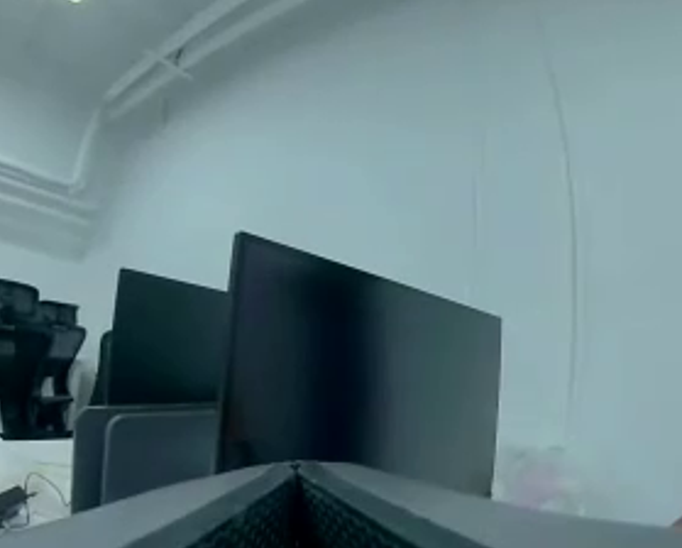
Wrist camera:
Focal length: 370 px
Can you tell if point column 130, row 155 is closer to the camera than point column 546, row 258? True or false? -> False.
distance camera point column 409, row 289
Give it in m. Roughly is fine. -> 0.5
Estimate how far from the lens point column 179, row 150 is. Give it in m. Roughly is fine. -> 2.5
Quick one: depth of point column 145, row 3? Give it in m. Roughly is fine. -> 2.2
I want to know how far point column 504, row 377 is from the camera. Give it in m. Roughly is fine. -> 1.1
